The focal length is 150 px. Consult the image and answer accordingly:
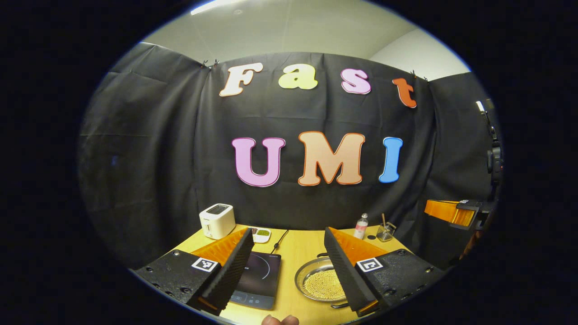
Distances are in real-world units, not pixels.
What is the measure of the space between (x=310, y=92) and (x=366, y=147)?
457mm

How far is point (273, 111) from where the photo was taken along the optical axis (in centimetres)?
71.2

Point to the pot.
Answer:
(321,282)

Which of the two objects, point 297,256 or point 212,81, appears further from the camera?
point 212,81

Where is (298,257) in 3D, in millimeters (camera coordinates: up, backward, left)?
(-459, -516, -38)

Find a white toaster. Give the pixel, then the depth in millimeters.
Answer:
(216, 220), 574 millimeters

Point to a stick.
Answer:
(383, 218)

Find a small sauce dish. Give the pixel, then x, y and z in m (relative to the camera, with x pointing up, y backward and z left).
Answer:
(262, 234), at (-0.423, -0.691, 0.151)

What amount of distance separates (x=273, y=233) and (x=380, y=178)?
0.70 m

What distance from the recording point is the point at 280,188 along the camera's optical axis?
2.468 ft

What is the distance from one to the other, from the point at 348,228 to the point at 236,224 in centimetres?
69.0

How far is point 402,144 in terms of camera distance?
0.67 m

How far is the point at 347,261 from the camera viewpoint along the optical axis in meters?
0.07

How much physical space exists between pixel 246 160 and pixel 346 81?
0.78m

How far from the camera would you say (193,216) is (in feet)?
2.58

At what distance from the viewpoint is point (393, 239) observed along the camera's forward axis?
0.56 m

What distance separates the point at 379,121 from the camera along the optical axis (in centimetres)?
66.8

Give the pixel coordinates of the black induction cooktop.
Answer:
[259,275]

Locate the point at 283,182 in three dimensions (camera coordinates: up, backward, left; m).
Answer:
(-0.097, -0.747, 0.032)

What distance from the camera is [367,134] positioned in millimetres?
685

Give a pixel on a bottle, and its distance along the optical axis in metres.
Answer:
[361, 225], 0.593 metres

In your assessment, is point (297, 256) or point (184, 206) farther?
point (184, 206)
